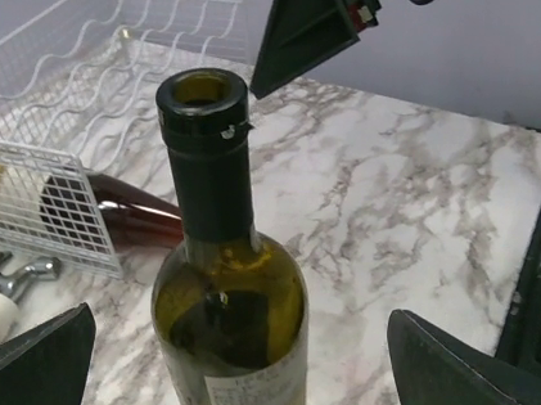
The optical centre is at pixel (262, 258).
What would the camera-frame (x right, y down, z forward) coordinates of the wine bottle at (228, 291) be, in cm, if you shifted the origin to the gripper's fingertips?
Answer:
[-0.7, -0.5, 5.8]
